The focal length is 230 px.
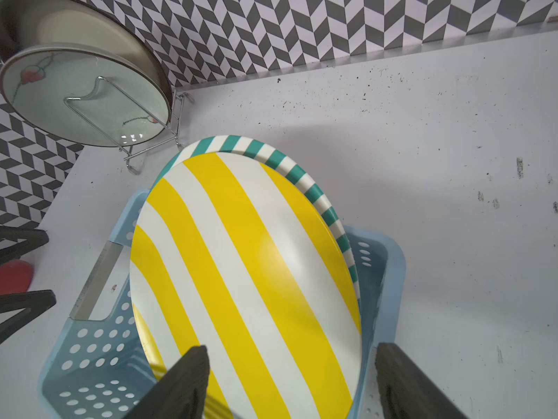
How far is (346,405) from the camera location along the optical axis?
0.16 metres

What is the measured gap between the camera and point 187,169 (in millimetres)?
200

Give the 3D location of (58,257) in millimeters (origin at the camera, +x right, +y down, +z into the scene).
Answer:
(-412, 83, 415)

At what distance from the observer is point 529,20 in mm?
289

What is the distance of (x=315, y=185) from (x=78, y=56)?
310 millimetres

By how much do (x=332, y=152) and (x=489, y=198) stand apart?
0.17 metres

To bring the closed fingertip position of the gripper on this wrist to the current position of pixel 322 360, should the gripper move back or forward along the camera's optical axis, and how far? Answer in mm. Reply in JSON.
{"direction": "forward", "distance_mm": 67}

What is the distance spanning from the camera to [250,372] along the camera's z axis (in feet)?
0.59

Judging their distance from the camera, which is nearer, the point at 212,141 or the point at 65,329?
the point at 212,141

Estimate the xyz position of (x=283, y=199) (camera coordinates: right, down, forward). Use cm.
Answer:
(0.3, -0.7, 17.1)

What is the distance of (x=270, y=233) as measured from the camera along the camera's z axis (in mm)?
175

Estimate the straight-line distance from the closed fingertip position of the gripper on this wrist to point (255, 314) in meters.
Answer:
0.09

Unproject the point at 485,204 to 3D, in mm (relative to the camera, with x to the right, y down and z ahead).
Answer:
(198, -5, 236)

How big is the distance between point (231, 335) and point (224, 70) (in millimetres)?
435

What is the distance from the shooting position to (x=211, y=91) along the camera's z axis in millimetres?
451

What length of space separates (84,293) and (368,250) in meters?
0.29

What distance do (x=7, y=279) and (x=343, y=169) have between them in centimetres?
59.7

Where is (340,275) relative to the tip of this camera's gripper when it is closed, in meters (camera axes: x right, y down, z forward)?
(0.044, -0.012, 0.062)

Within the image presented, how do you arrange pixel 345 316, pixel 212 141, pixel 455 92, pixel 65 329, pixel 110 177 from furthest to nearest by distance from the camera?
pixel 110 177, pixel 455 92, pixel 65 329, pixel 212 141, pixel 345 316

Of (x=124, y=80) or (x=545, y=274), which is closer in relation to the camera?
(x=545, y=274)

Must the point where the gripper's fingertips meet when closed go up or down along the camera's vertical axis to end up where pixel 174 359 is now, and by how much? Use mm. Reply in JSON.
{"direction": "down", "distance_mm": 83}

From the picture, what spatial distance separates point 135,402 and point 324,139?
14.33 inches

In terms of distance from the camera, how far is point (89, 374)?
0.24 meters

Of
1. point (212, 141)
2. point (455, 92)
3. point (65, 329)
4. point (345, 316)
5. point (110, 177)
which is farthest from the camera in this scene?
point (110, 177)

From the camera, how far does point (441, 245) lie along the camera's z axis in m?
0.23

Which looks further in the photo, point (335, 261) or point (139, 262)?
point (139, 262)

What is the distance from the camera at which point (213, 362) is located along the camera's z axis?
197 mm
